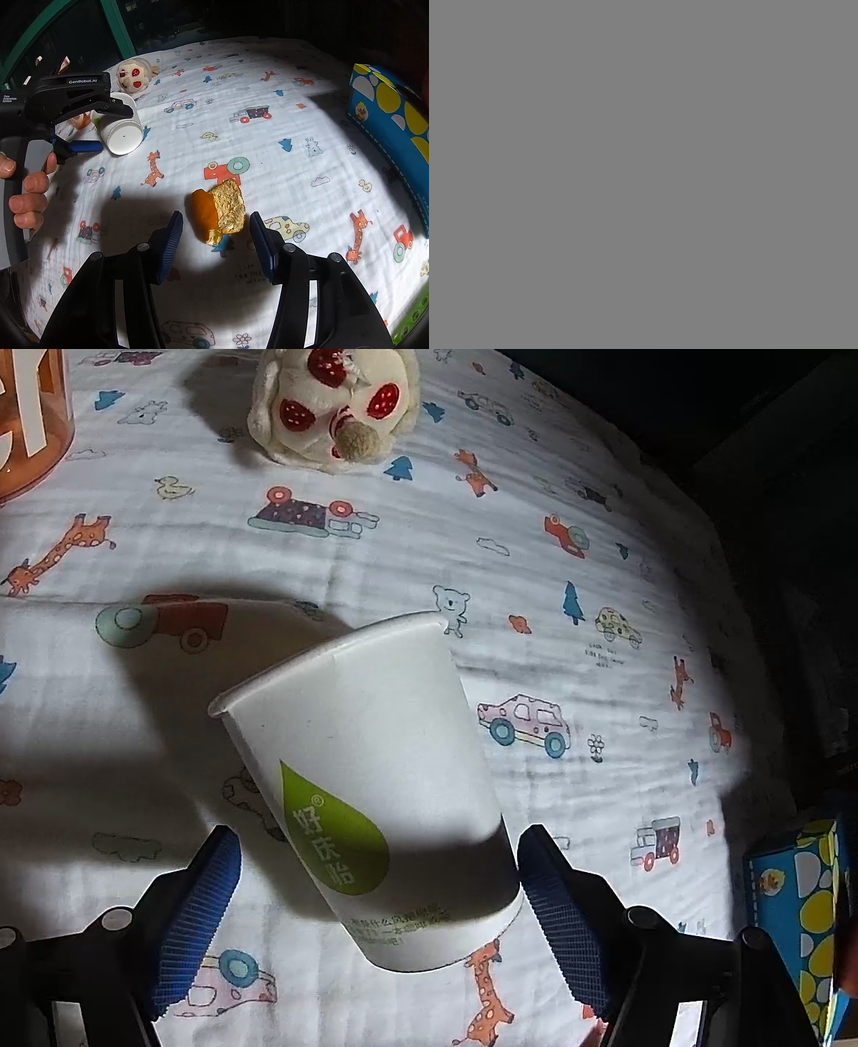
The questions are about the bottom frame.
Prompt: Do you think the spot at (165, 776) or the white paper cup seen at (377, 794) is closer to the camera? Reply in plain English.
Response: Out of the spot at (165, 776) and the white paper cup seen at (377, 794), closest to the camera is the white paper cup seen at (377, 794).

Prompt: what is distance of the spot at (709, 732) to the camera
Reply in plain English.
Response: Seen from the camera, the spot at (709, 732) lies at a depth of 29.4 cm.

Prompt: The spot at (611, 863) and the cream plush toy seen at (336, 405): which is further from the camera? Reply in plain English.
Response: For the spot at (611, 863) versus the cream plush toy seen at (336, 405), the deeper object is the spot at (611, 863).

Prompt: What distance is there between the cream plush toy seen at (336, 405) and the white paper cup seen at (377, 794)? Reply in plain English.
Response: The estimated distance from the white paper cup seen at (377, 794) to the cream plush toy seen at (336, 405) is 15.4 cm.

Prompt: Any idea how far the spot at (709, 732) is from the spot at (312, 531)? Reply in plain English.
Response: Between the spot at (709, 732) and the spot at (312, 531), the distance is 31.1 cm.

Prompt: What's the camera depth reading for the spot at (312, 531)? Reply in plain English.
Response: The estimated depth of the spot at (312, 531) from the camera is 17.9 cm.

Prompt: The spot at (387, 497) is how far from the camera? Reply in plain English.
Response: The camera depth at the spot at (387, 497) is 20.9 cm.

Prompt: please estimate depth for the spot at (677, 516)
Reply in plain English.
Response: The distance from the camera to the spot at (677, 516) is 43.6 cm.

